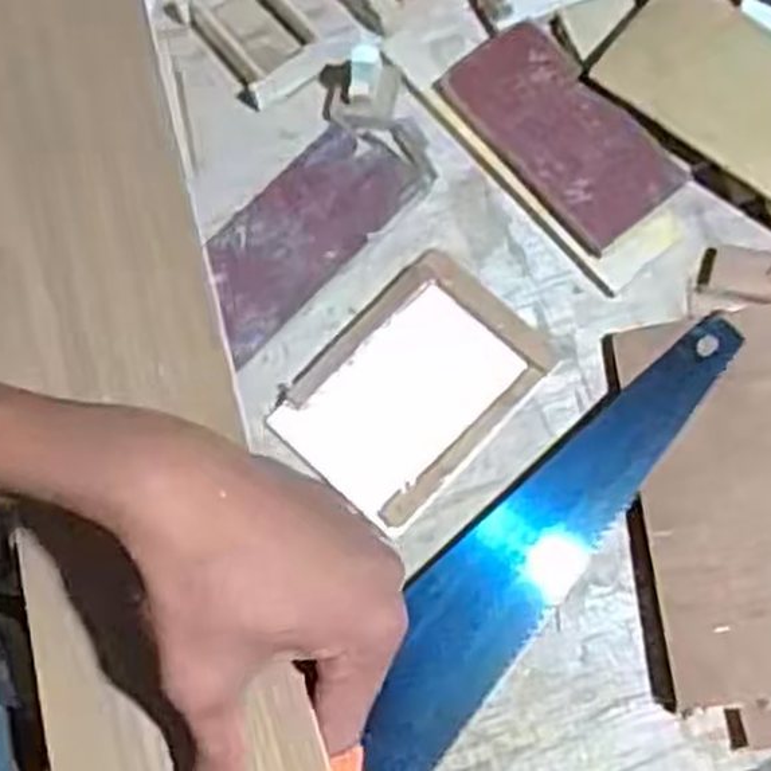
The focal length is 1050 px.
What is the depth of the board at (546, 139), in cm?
82.2
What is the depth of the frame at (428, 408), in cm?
78.3
